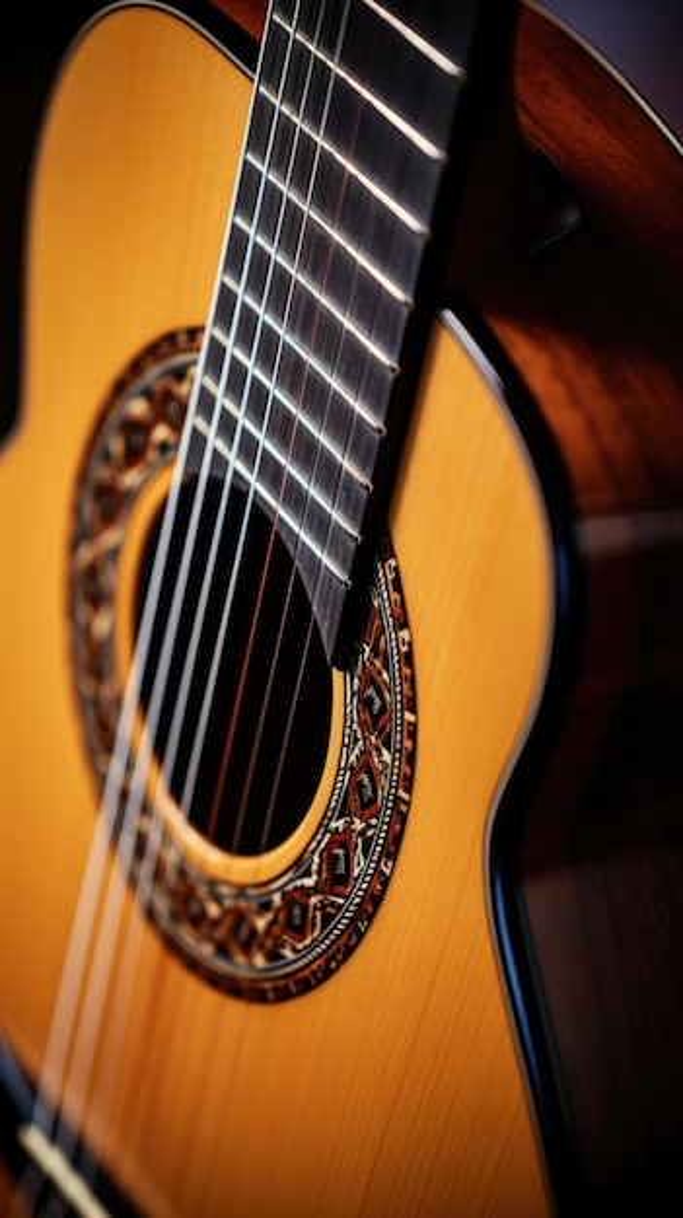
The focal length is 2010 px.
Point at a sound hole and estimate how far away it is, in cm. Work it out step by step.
Location: (232, 676)
Endpoints: (213, 485), (255, 851)
Size in the image = sqrt((255 - 213)**2 + (851 - 485)**2) = 368 px
Physical size ~ 9.2 cm
Depth = focal length * physical size / size in the image = 2010 * 9.2 / 368 = 50.2 cm
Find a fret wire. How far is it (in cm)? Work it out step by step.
Location: (368, 96)
Endpoints: (277, 18), (444, 160)
Size in the image = sqrt((444 - 277)**2 + (160 - 18)**2) = 219 px
Physical size ~ 4.5 cm
Depth = focal length * physical size / size in the image = 2010 * 4.5 / 219 = 41.3 cm
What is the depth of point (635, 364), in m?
0.418
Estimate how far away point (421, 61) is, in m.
0.410
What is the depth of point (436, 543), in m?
0.429
